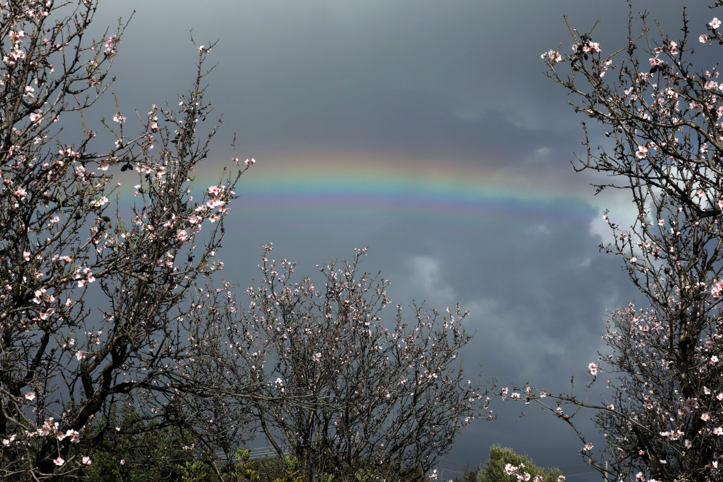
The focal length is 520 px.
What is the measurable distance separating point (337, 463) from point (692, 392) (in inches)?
232

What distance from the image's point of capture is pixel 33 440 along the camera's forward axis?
651 centimetres

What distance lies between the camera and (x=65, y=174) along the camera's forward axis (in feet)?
19.2

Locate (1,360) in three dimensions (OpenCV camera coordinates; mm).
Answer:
(-4088, 1354, 5933)

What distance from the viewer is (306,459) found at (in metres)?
8.99

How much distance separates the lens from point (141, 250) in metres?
6.17

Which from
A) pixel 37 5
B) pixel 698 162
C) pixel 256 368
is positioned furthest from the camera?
pixel 256 368

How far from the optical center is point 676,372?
6050mm

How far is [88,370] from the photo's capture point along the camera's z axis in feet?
22.3

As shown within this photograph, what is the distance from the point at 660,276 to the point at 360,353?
5.48 m

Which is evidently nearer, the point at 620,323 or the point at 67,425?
the point at 67,425

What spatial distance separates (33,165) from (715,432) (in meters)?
7.82

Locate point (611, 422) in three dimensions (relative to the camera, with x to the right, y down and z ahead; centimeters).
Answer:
(550, 399, 1144)

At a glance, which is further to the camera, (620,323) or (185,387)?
(620,323)

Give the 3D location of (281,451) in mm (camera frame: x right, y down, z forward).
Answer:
(-1521, 3972, 9893)

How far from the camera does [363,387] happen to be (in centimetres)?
975

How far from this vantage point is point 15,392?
654 centimetres

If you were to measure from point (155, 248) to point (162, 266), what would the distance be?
1.44ft

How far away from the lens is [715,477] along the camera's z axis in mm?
5333

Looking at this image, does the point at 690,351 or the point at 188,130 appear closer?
the point at 690,351

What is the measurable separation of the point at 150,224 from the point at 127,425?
5.52 meters

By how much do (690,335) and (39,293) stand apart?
7273 mm

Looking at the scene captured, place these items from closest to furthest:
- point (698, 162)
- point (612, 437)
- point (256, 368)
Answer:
point (698, 162) < point (256, 368) < point (612, 437)
